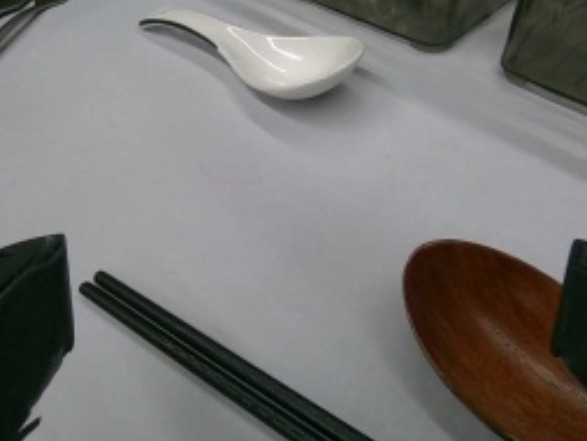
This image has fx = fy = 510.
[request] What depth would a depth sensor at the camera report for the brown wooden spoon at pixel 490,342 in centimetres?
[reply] about 13 centimeters
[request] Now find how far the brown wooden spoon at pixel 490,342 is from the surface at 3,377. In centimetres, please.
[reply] about 11 centimeters
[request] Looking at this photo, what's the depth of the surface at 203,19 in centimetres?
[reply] about 23 centimeters
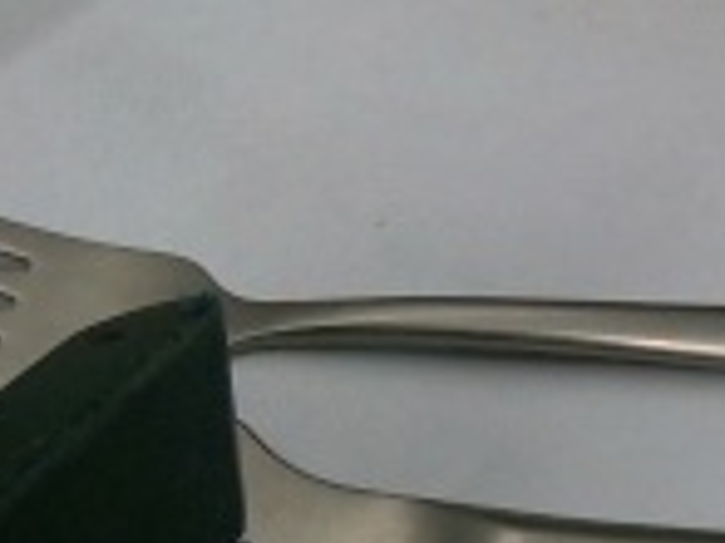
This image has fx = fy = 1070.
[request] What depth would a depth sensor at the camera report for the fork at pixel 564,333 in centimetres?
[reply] about 14 centimeters
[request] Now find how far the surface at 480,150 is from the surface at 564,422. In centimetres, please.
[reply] about 5 centimeters
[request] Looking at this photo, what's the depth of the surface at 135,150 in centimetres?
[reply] about 17 centimeters
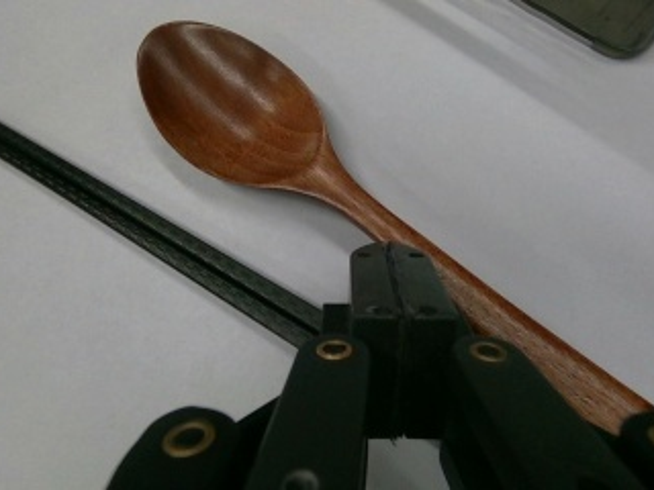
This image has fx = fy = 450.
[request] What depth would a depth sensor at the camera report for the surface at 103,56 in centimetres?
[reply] about 16 centimeters
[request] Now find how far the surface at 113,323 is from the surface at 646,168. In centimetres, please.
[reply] about 15 centimeters
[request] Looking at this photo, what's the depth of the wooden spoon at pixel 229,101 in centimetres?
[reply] about 14 centimeters
